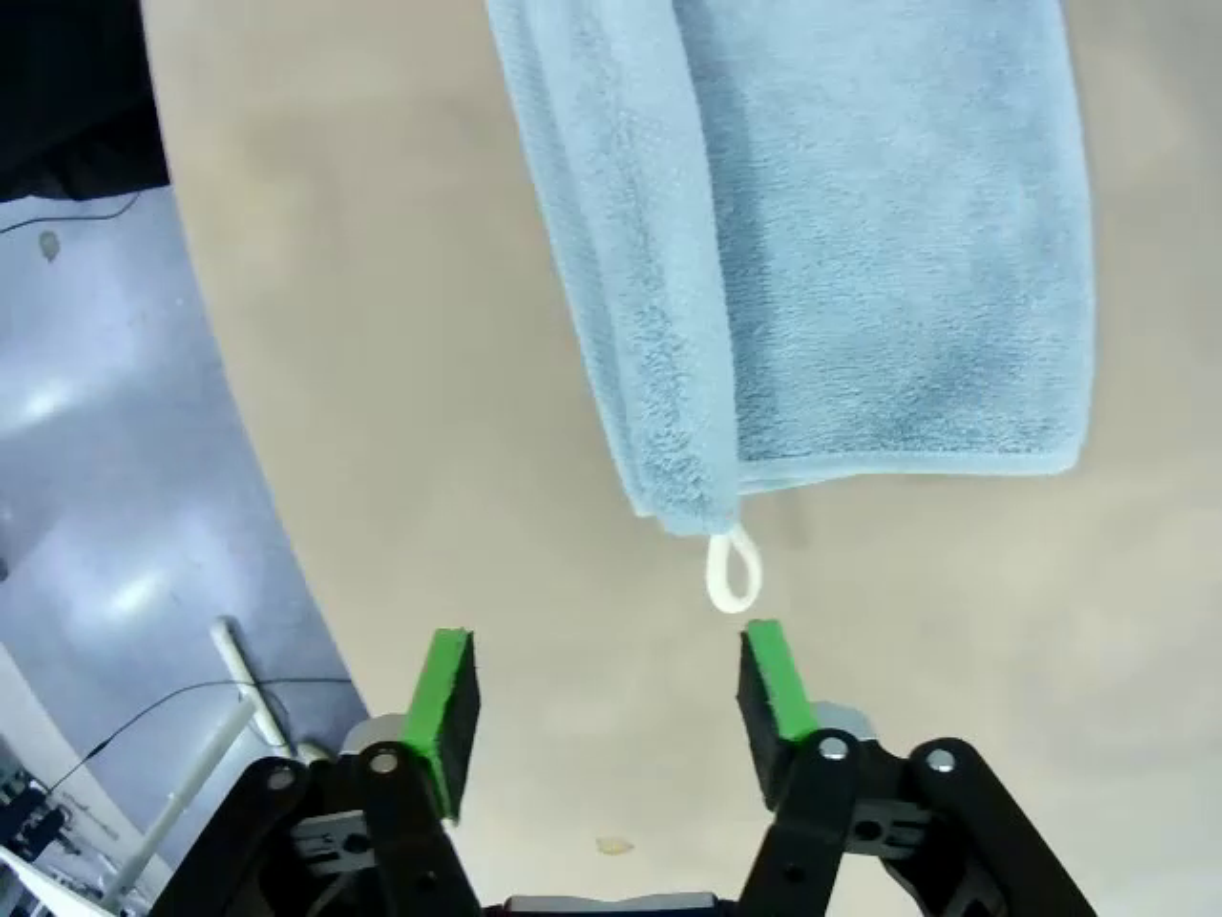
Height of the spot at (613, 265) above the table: 1.6 cm.
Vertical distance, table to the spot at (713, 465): 2.9 cm.
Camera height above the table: 20.0 cm.
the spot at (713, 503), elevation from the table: 3.0 cm.
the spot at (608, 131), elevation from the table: 1.6 cm.
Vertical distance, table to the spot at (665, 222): 2.3 cm.
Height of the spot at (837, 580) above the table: 0.0 cm.
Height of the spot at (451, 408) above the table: 0.0 cm.
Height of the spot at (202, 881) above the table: 17.0 cm.
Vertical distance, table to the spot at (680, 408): 2.7 cm.
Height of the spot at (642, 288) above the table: 2.0 cm.
